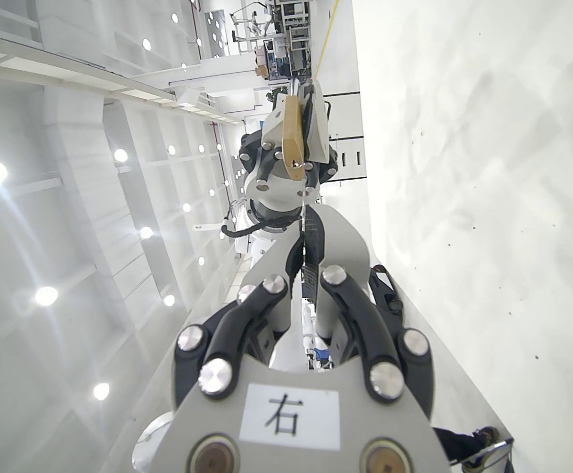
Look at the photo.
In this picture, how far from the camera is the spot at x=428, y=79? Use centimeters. It's about 21.6 centimeters away.
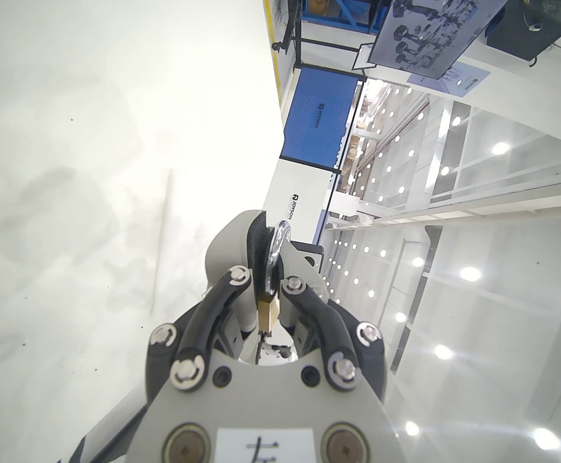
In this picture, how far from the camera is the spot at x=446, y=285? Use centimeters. It's about 423.1 centimeters away.
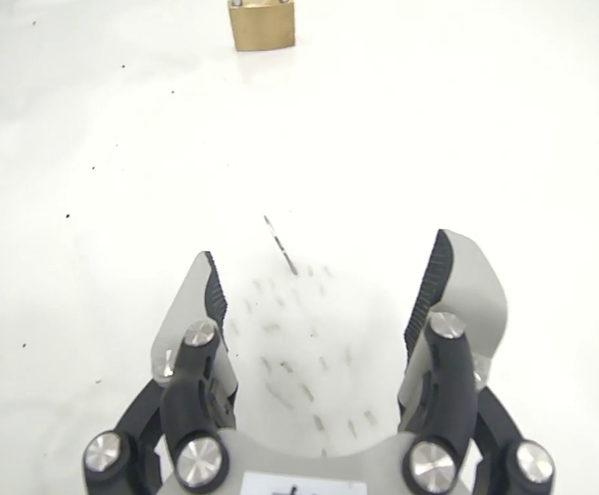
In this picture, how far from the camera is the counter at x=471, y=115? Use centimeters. It's about 21.7 centimeters away.
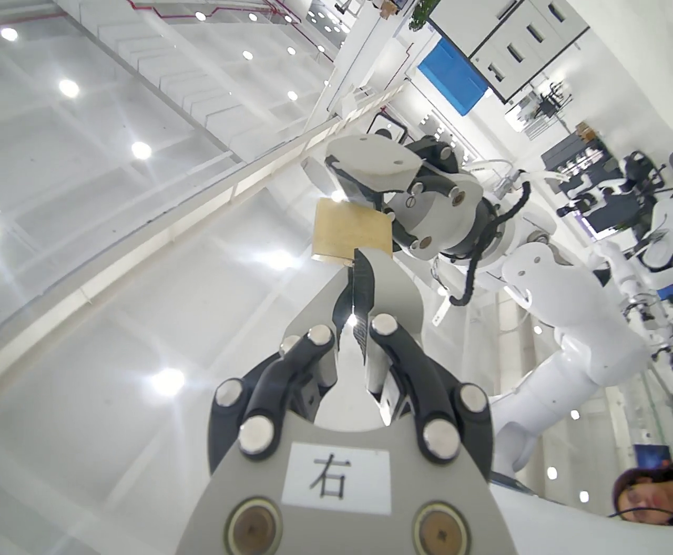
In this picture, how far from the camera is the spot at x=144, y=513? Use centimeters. It's about 208.7 centimeters away.
